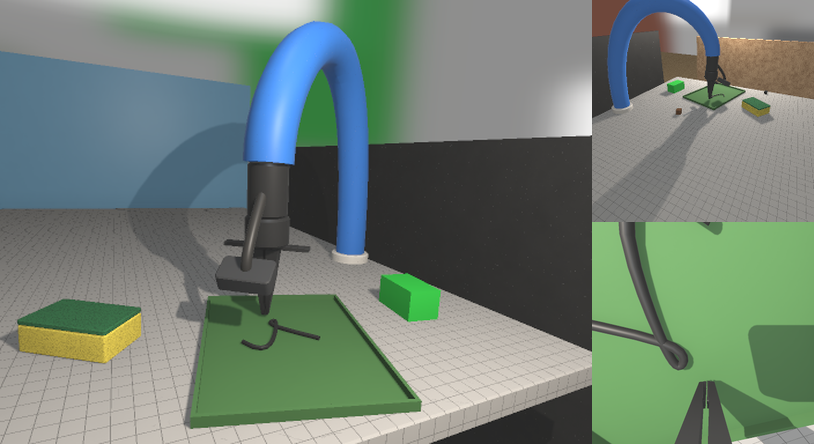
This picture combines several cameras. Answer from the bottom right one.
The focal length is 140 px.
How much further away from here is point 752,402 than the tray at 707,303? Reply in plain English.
The camera's distance to point 752,402 is greater than its distance to the tray at 707,303 by 32 millimetres.
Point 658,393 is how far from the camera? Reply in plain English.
Measured from the camera, point 658,393 is 107 millimetres away.
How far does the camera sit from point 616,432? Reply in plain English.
Judging by eye, point 616,432 is 133 millimetres from the camera.
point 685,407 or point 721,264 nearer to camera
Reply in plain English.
Depth-wise, of point 685,407 and point 721,264, the nearer is point 721,264.
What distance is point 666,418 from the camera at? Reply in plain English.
Measured from the camera, point 666,418 is 120 millimetres away.
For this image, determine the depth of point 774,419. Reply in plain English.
Judging by eye, point 774,419 is 114 millimetres from the camera.
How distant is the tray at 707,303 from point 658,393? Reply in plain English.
The Euclidean distance from point 658,393 to the tray at 707,303 measures 78 millimetres.
